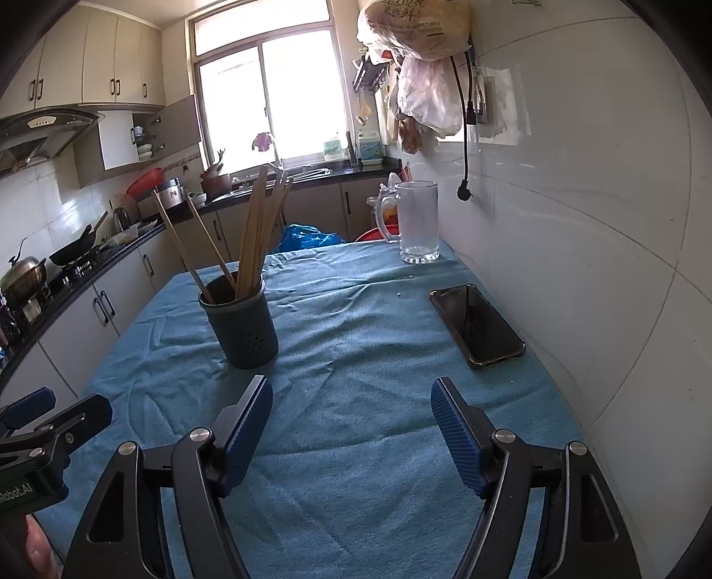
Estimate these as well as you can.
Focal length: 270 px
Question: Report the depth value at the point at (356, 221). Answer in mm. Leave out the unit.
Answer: 1492

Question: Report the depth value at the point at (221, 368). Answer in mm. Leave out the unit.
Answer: 330

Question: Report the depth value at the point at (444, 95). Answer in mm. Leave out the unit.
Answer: 510

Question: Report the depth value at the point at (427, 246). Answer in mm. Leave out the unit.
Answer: 502

